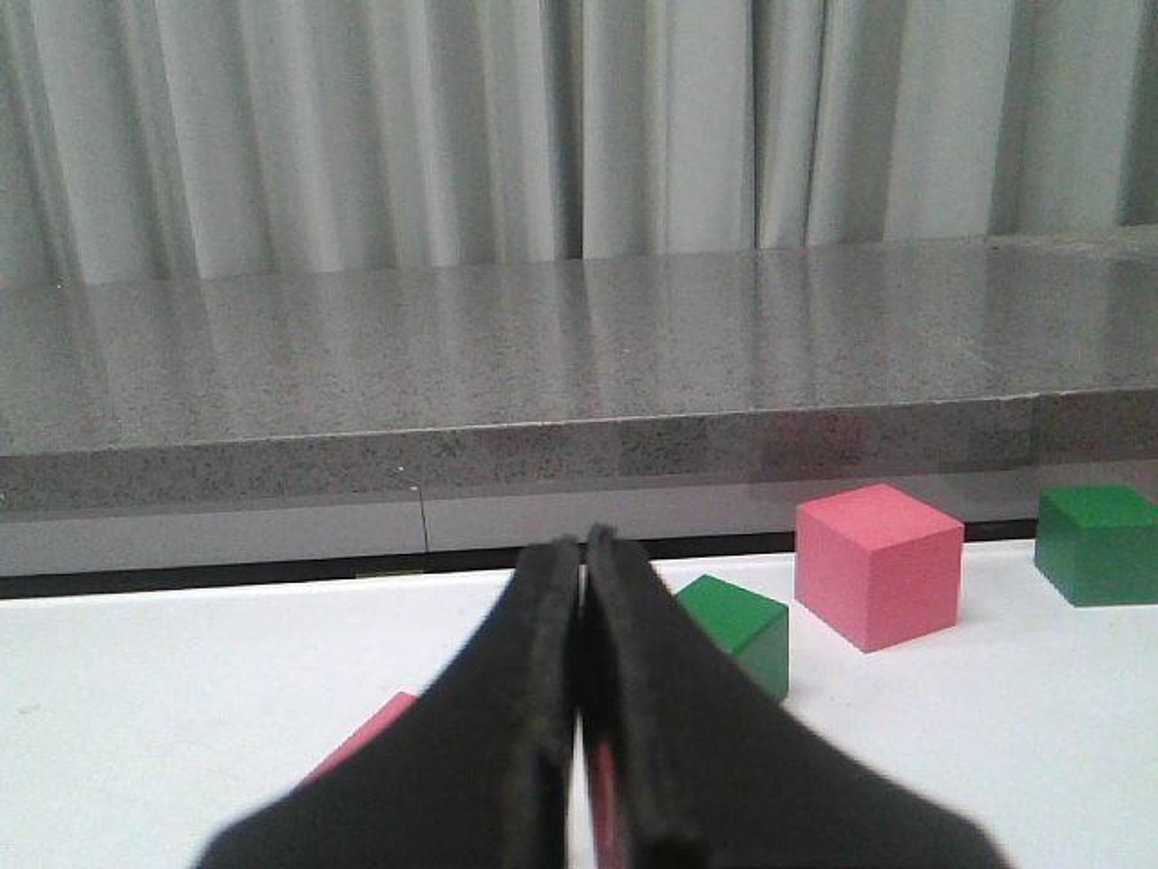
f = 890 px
**Question:** From the camera's view, does the green cube @ (1095, 551) sit to the right or to the left of the pink cube @ (878, 553)?
**Answer:** Right

**Question:** Is the pink cube @ (878, 553) less than 10 cm in width? Yes or no?
**Answer:** Yes

